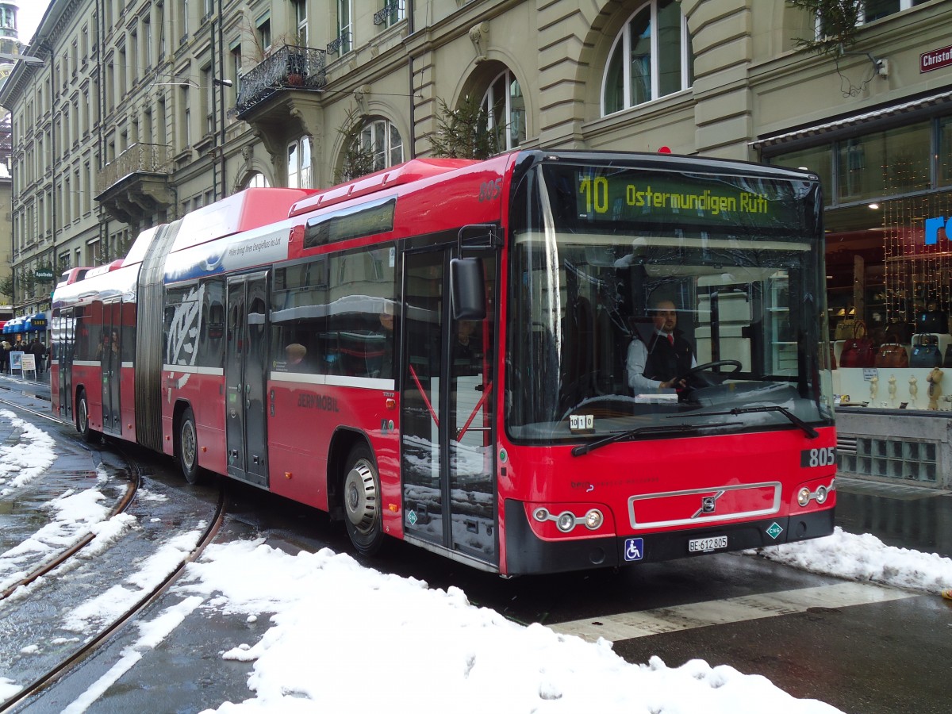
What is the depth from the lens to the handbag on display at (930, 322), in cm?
1111.7
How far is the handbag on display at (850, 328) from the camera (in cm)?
1189.1
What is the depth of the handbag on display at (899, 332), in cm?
1147.7
